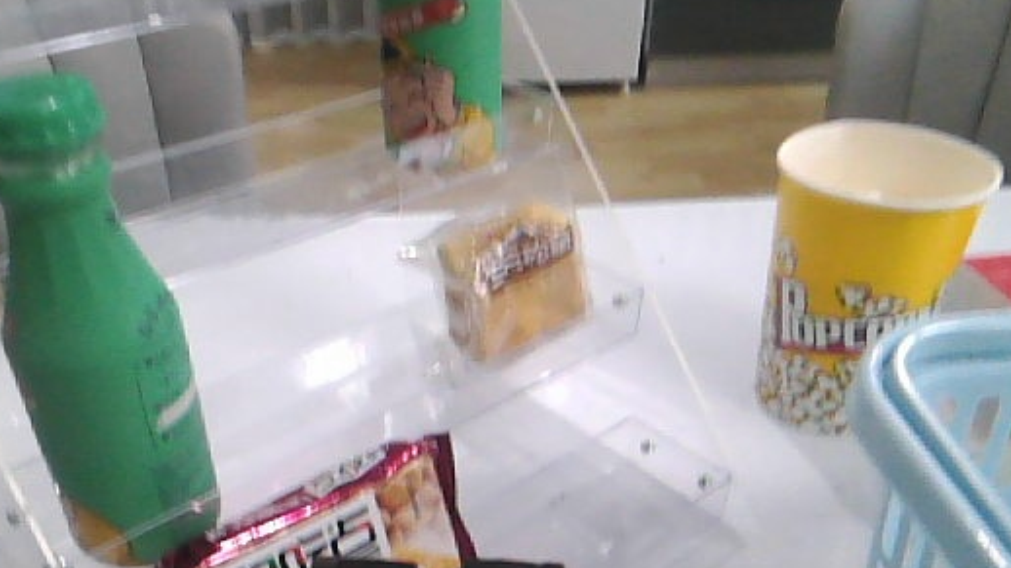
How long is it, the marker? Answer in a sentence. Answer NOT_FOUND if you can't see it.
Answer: NOT_FOUND
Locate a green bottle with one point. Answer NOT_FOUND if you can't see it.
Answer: (90,340)
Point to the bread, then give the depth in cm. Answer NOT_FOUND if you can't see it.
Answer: (516,276), 49.1cm
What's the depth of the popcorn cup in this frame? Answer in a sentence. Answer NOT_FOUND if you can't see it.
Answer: From where the picture was taken, the popcorn cup is about 53.8cm away.
